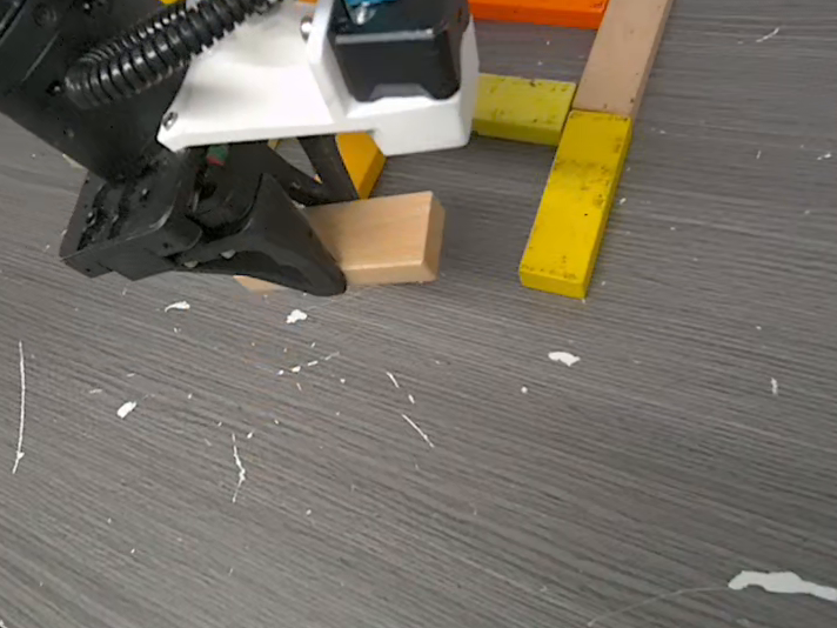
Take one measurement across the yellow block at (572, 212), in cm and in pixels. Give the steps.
True size ≈ 8.9 cm
Opposite edges: (550, 292), (602, 112)
Size in the image = √((602 − 550)² + (292 − 112)²) = 187 px
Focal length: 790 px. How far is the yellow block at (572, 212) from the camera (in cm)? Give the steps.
Depth = focal length × true size / size in the image = 790 × 8.9 / 187 = 37.6 cm
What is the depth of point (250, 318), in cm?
43.2
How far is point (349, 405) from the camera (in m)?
0.385
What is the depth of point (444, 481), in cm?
34.9
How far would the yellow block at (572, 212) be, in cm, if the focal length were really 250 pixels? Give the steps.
Depth = focal length × true size / size in the image = 250 × 8.9 / 187 = 11.9 cm
